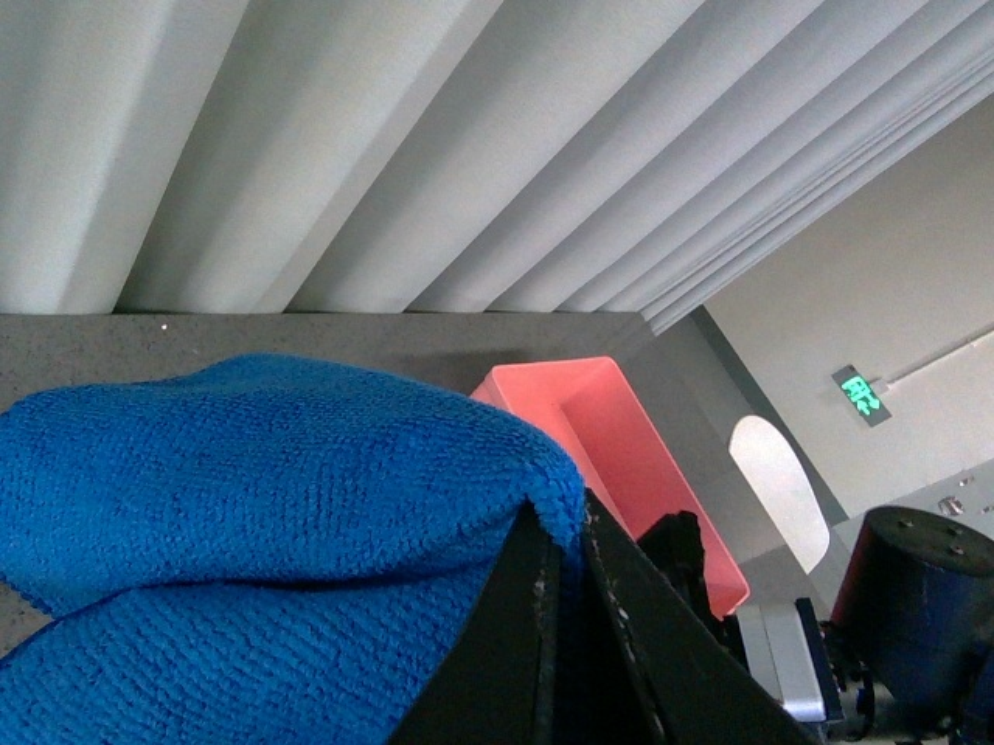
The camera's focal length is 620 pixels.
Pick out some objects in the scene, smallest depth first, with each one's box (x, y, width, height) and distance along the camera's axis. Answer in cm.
- white curtain: [0, 0, 994, 331]; 40.3 cm
- pink plastic bin: [472, 357, 277, 261]; 85.5 cm

